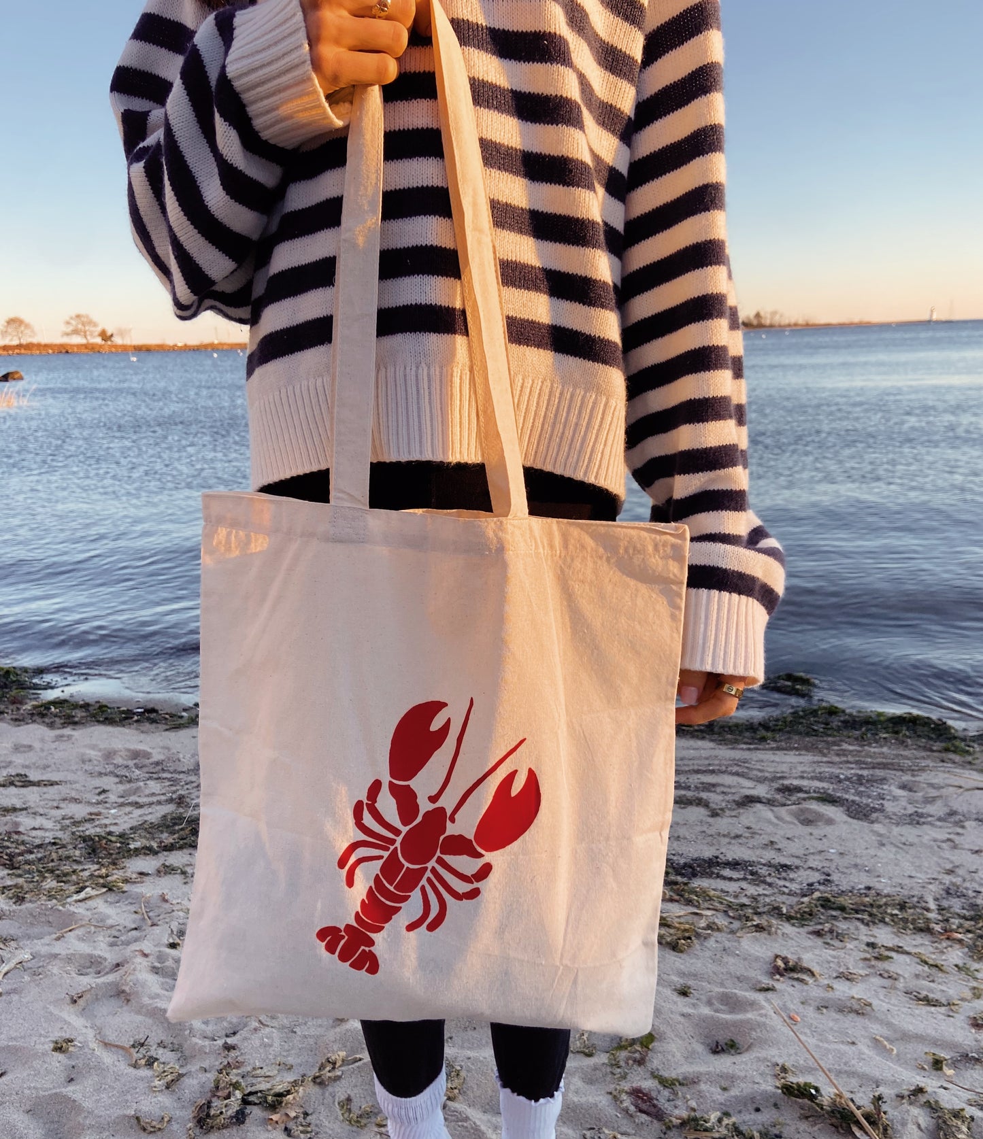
(1) Give the true size of the red lobster print along its longest axis.
Solution: 9.1 in
(2) Please work out how wide the ribbed sweater cuff near <724, 634> is.
Solution: 4.0 in
(3) Determine whether the black legging near <461, 490> is narrower than 30 in. (yes/no)
Solution: Yes
(4) How about the red lobster print, does it exceed 2 in across? (yes/no)
Solution: Yes
